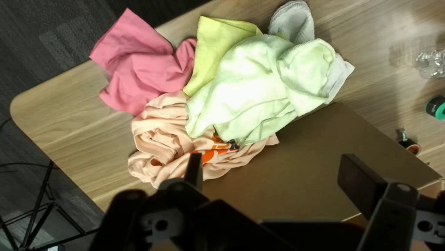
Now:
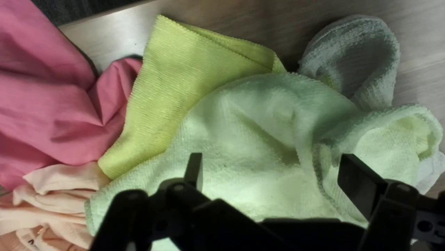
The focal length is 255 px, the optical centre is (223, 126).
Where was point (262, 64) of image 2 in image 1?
[251, 31]
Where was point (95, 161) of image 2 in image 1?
[181, 89]
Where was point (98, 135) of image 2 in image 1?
[181, 77]
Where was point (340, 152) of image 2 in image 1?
[286, 62]
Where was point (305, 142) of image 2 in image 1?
[272, 62]
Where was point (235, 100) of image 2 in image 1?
[242, 50]
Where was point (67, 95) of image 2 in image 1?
[168, 59]
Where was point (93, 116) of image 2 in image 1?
[178, 68]
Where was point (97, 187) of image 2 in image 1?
[185, 101]
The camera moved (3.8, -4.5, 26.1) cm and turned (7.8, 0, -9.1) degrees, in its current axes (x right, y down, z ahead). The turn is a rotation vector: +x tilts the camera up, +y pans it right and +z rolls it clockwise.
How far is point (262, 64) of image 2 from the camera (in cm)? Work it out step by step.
In image 1: (251, 31)
Lens distortion: small
Corrected for the turn = (251, 31) rotated by (-7.8, 0, 9.1) degrees = (261, 74)
Shift in y = 74 − 64 = 10 px
Pixels from centre = 74 − 126 = -52 px
Depth = (focal length × move down − pixels from centre × move ahead) ÷ shift = (255 × (-4.5) − (-52) × 26.1) ÷ 10 = (-1147.5 − (-1357.2)) ÷ 10 = 209.7 ÷ 10 = 21.0 cm
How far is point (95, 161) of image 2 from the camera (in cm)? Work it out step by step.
In image 1: (181, 89)
Lens distortion: small
Corrected for the turn = (181, 89) rotated by (-7.8, 0, 9.1) degrees = (185, 118)
Shift in x = 185 − 95 = 90 px
Pixels from centre = 185 − 223 = -38 px
Depth = (focal length × move right − pixels from centre × move ahead) ÷ shift = (255 × 3.8 − (-38) × 26.1) ÷ 90 = (969 − (-991.8)) ÷ 90 = 1960.8 ÷ 90 = 21.8 cm
